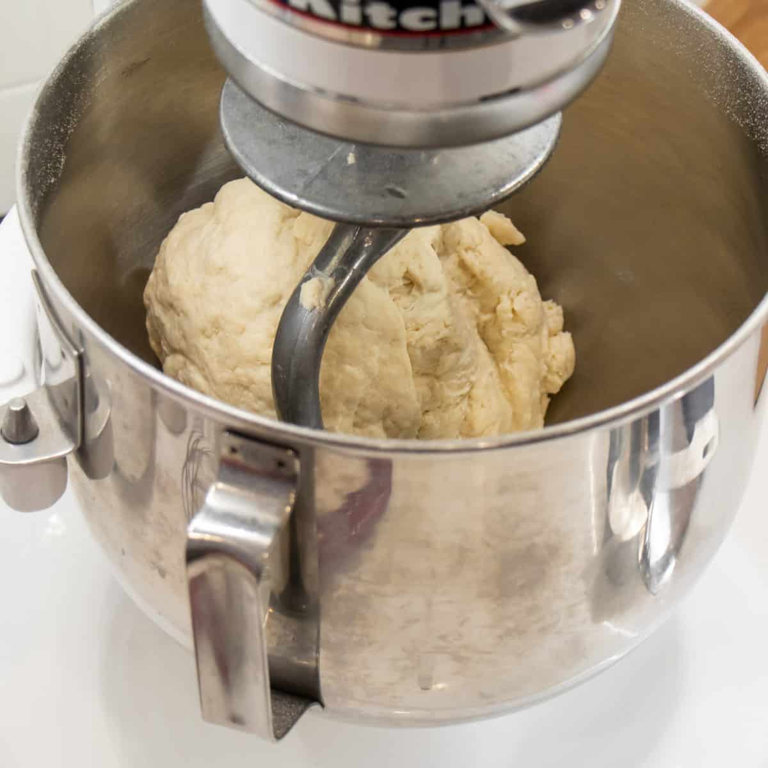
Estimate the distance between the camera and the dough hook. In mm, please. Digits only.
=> 459
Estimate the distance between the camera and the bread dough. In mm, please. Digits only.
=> 615
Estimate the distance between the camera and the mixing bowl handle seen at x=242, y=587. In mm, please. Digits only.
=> 453
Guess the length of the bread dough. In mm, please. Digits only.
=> 160
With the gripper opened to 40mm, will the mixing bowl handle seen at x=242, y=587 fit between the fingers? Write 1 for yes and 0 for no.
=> 1
